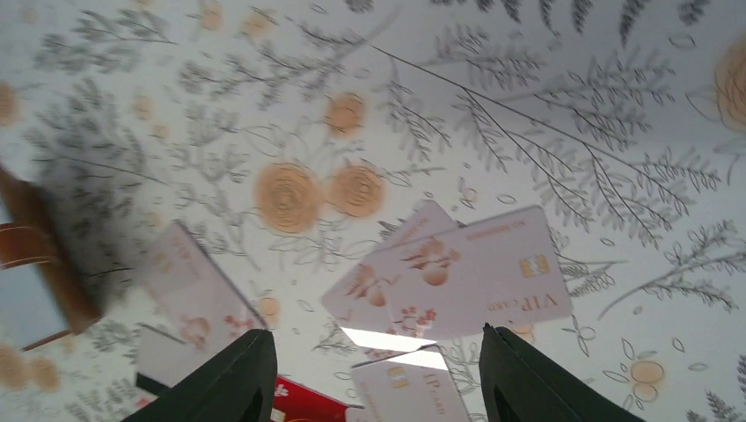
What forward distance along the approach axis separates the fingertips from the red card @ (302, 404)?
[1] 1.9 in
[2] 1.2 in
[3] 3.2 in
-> 3
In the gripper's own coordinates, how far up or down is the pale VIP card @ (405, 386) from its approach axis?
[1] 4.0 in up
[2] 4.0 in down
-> 2
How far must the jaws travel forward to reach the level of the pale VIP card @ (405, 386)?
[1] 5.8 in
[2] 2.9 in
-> 2
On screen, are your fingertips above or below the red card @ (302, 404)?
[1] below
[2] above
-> 2
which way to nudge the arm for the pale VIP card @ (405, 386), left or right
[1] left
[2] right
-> 2
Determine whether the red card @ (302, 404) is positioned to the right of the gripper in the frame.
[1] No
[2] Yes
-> 1
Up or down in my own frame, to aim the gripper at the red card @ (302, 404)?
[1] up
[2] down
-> 2
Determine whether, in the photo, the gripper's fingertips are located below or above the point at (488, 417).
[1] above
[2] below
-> 1
